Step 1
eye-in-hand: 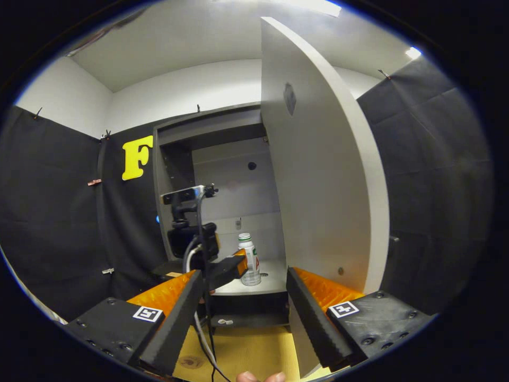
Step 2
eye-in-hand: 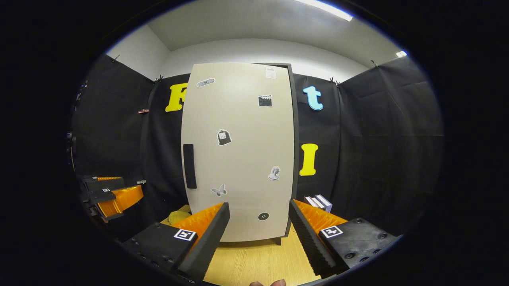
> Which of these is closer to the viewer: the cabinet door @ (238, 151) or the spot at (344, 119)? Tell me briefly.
The cabinet door @ (238, 151) is closer.
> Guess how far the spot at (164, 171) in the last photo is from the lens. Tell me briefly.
Depth: 33.1 inches.
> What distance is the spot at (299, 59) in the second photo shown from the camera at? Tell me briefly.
The spot at (299, 59) in the second photo shown sits about 43.8 inches away.
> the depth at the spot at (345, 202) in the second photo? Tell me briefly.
34.2 inches, roughly.
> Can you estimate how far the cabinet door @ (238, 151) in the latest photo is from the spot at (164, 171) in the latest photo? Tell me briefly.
I'd say 34.9 inches.
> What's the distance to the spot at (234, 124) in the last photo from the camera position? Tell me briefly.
Close to 13.4 inches.
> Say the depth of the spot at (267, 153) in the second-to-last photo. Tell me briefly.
That's 32.3 inches.
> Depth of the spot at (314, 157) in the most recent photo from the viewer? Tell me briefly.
42.0 inches.
